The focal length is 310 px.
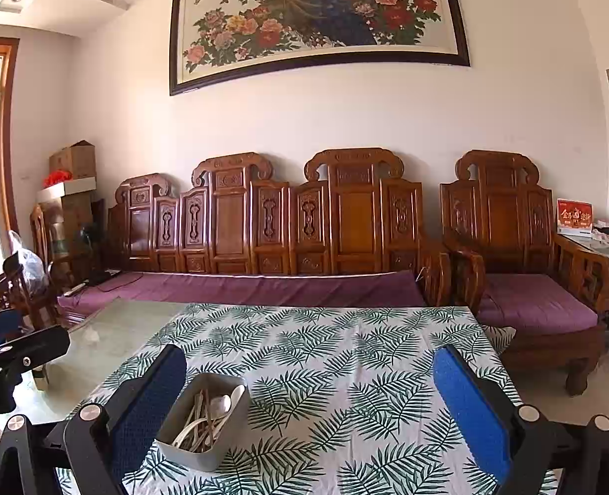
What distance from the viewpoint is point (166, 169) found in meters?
1.826

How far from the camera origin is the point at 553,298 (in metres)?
0.999

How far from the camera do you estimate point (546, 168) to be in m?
1.304

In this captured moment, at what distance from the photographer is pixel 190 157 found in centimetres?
177.4

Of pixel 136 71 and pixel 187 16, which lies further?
pixel 136 71

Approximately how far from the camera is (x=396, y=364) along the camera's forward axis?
648mm

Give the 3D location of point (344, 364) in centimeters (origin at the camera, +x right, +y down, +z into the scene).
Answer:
(9.2, 27.1, 67.1)

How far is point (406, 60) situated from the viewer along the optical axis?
1.367 m

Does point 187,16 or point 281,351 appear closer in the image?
point 281,351

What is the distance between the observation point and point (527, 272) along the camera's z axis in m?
1.332

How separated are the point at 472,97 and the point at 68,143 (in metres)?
3.016

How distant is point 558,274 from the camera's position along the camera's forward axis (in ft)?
3.933

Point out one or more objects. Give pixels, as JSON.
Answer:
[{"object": "box", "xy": [199, 445]}]

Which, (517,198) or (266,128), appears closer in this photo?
(517,198)

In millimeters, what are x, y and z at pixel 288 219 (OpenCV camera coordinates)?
(-85, -152, 1640)

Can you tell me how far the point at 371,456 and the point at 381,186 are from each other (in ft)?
4.339

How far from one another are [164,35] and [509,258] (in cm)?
258.4

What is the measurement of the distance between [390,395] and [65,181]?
87.71 inches
